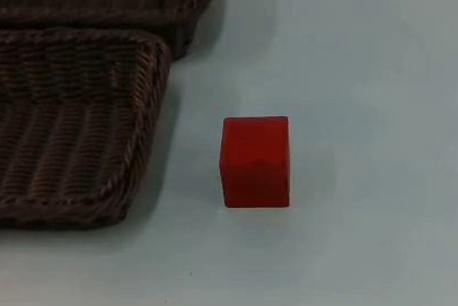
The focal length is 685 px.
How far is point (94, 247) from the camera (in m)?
0.501
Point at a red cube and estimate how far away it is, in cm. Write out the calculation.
Pixel: (256, 162)
Edge pixels: (254, 118), (254, 207)
Apparent size = 207 − 118 = 89 px
True size ≈ 6.6 cm
Depth = focal length × true size / apparent size = 685 × 6.6 / 89 = 50.8 cm
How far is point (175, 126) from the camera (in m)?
0.582
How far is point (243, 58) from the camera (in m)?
0.641
